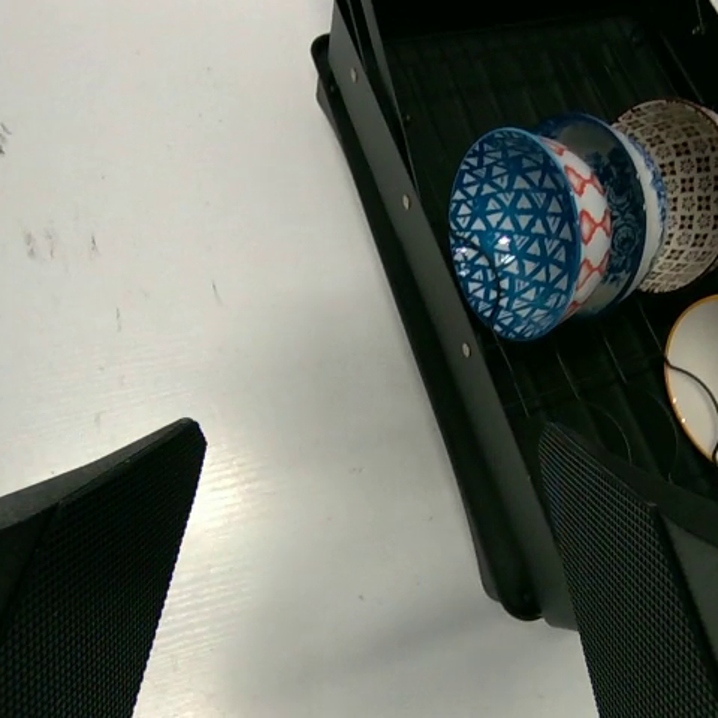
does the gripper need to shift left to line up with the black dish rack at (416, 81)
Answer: No
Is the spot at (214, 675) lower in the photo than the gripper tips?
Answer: Yes
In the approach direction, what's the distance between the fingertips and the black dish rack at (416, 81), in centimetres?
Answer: About 36.2 cm
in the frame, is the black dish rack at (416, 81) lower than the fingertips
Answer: No
